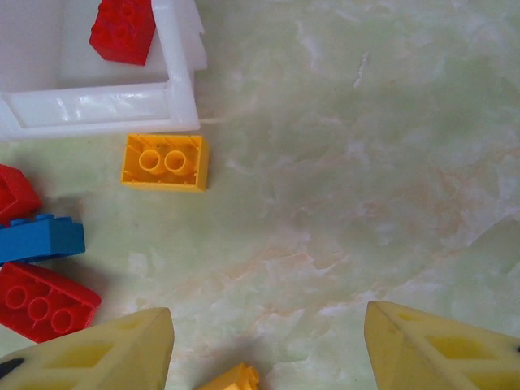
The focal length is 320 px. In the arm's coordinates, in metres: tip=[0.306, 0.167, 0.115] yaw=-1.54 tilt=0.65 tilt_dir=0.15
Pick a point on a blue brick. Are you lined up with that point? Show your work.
Blue brick: pixel (41, 238)
Spot straight below the gripper: (283, 289)
Offset right in the image ≈ -0.134 m
Offset up in the image ≈ 0.033 m
Image right, in the arm's axes = (cos(yaw), sin(yaw)) = (cos(-1.54), sin(-1.54)) = (0.031, -1.000)
Image up, in the arm's axes = (-sin(yaw), cos(yaw)) = (1.000, 0.031)
Move = offset right × image right + offset up × image up = -0.134 × (0.031, -1.000) + 0.033 × (1.000, 0.031) = (0.029, 0.135) m
New position = tip + move = (0.306, 0.167) + (0.029, 0.135) = (0.335, 0.302) m
Length of the move = √(0.029² + 0.135²) = 0.138 m
Lined up (within 0.02 m)? 0.138 ≥ 0.02, so no
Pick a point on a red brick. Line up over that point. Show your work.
Red brick: pixel (45, 301)
Spot straight below the gripper: (283, 289)
Offset right in the image ≈ -0.135 m
Offset up in the image ≈ -0.003 m
Image right, in the arm's axes = (cos(yaw), sin(yaw)) = (cos(-1.54), sin(-1.54)) = (0.031, -1.000)
Image up, in the arm's axes = (-sin(yaw), cos(yaw)) = (1.000, 0.031)
Move = offset right × image right + offset up × image up = -0.135 × (0.031, -1.000) + (-0.003) × (1.000, 0.031) = (-0.007, 0.135) m
New position = tip + move = (0.306, 0.167) + (-0.007, 0.135) = (0.299, 0.302) m
Length of the move = √((-0.007)² + 0.135²) = 0.135 m
Lined up to begin with (within 0.02 m)? 0.135 ≥ 0.02, so no
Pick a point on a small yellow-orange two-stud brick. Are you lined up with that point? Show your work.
Small yellow-orange two-stud brick: pixel (166, 162)
Spot straight below the gripper: (283, 289)
Offset right in the image ≈ -0.066 m
Offset up in the image ≈ 0.077 m
Image right, in the arm's axes = (cos(yaw), sin(yaw)) = (cos(-1.54), sin(-1.54)) = (0.031, -1.000)
Image up, in the arm's axes = (-sin(yaw), cos(yaw)) = (1.000, 0.031)
Move = offset right × image right + offset up × image up = -0.066 × (0.031, -1.000) + 0.077 × (1.000, 0.031) = (0.075, 0.068) m
New position = tip + move = (0.306, 0.167) + (0.075, 0.068) = (0.381, 0.235) m
Length of the move = √(0.075² + 0.068²) = 0.101 m
Lined up (within 0.02 m)? 0.101 ≥ 0.02, so no
